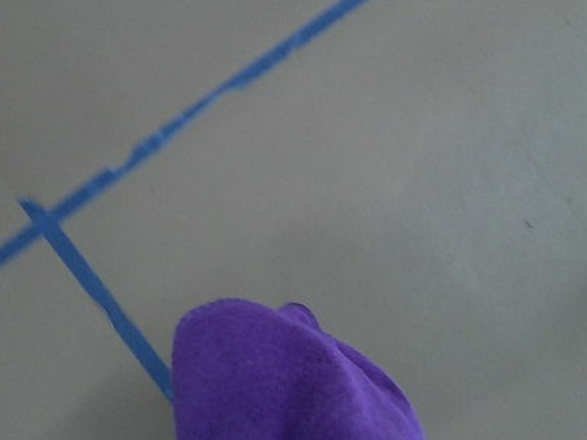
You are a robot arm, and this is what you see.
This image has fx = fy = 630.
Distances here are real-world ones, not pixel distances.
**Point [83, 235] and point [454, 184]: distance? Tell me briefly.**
Straight line: 21.4 cm.

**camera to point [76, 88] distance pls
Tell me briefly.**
I'd estimate 36.7 cm.

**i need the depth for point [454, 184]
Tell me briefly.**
About 37.0 cm.

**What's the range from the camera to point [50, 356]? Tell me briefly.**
Its depth is about 33.3 cm.

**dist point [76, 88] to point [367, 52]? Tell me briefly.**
About 17.4 cm.

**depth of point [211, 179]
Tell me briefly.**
36.0 cm from the camera.

